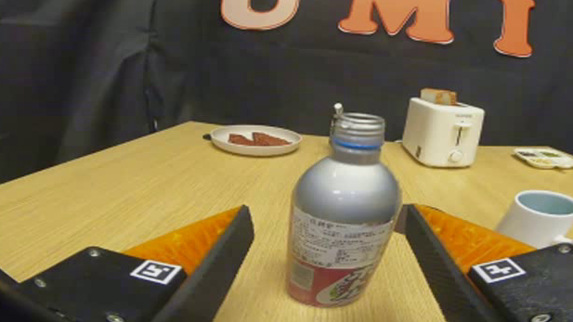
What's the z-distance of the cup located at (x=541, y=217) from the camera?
Approximately 19.1 centimetres
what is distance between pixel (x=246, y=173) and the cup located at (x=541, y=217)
Approximately 43.6 centimetres
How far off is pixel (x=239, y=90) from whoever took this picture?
Approximately 99.9 centimetres
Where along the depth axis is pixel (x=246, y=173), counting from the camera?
Approximately 52.1 centimetres
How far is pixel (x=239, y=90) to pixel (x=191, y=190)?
Approximately 65.5 centimetres
